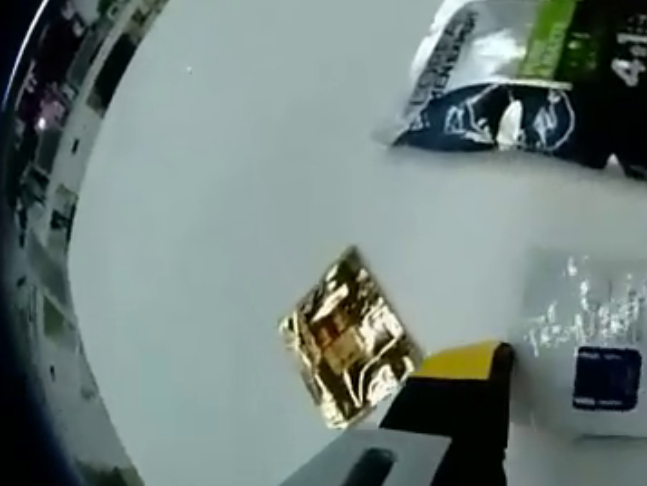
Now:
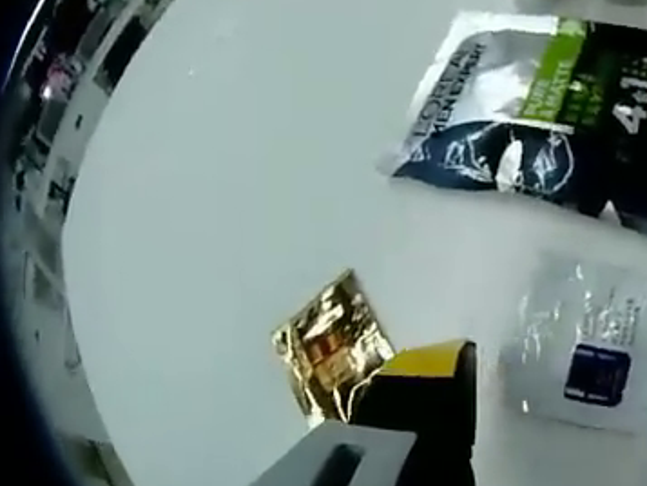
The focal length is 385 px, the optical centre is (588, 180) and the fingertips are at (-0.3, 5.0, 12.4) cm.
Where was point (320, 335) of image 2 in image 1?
[327, 317]
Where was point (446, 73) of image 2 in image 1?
[441, 42]
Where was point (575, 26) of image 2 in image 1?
out of view
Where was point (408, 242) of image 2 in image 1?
[412, 212]
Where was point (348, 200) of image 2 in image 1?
[349, 175]
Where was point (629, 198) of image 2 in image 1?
[632, 151]
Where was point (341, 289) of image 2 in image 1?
[345, 267]
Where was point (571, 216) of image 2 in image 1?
[576, 171]
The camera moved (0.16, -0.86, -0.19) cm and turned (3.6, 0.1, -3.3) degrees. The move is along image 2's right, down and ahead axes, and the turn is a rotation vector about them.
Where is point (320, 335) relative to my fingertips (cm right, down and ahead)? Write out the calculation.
Match in image 1: (327, 317)
Lens distortion: too large to triangulate
Estimated depth ≈ 13.5 cm
Right of the camera ≈ -12.4 cm
Down from the camera ≈ 7.2 cm
From the fingertips = (right, down, depth) - fingertips = (-12.4, 7.2, 13.5) - (-0.3, 5.0, 12.4) = (-12.1, 2.2, 1.1) cm
If I closed now, would that point be between the fingertips? no
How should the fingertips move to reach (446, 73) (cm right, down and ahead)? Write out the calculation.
Match in image 1: (441, 42)
Lens distortion: too large to triangulate
Estimated depth ≈ 19.4 cm
Right of the camera ≈ -7.7 cm
Down from the camera ≈ -5.9 cm
From the fingertips = (right, down, depth) - fingertips = (-7.7, -5.9, 19.4) - (-0.3, 5.0, 12.4) = (-7.4, -10.9, 7.0) cm
If I closed now, would that point be between the fingertips? no
